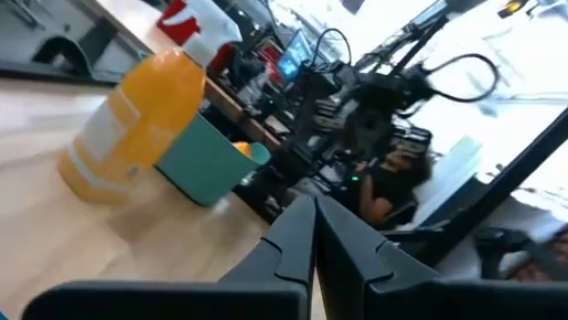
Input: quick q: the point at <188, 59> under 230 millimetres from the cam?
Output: no
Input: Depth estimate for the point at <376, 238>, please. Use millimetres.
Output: About 77 millimetres.
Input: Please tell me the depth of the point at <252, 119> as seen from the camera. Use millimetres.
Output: 1913 millimetres.
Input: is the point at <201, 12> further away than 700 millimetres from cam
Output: no
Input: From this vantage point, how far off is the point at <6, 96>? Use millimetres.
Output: About 442 millimetres.
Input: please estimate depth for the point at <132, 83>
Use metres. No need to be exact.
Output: I'd estimate 0.39 metres.
